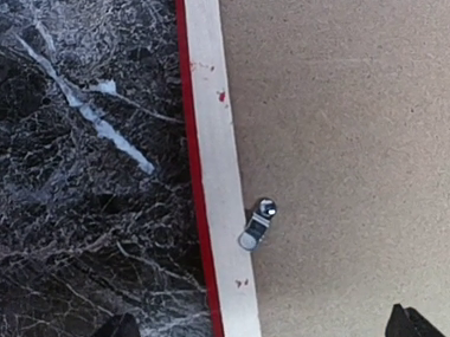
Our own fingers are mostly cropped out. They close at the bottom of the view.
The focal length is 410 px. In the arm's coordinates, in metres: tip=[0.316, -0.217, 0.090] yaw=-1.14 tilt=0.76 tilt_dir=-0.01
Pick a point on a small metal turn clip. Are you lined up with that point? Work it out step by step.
Small metal turn clip: at (263, 212)
Going straight down, the gripper lands at: (202, 295)
Offset right in the image ~ 0.023 m
Offset up in the image ~ 0.033 m
Image right, in the arm's axes = (cos(yaw), sin(yaw)) = (cos(-1.14), sin(-1.14)) = (0.418, -0.909)
Image up, in the arm's axes = (-sin(yaw), cos(yaw)) = (0.909, 0.418)
Move = offset right * image right + offset up * image up = 0.023 * (0.418, -0.909) + 0.033 * (0.909, 0.418) = (0.040, -0.007) m
Target = tip + move = (0.316, -0.217) + (0.040, -0.007) = (0.356, -0.224) m
Distance to move = sqrt(0.040**2 + (-0.007)**2) = 0.041 m
Lined up (within 0.02 m)? 0.041 >= 0.02, so no
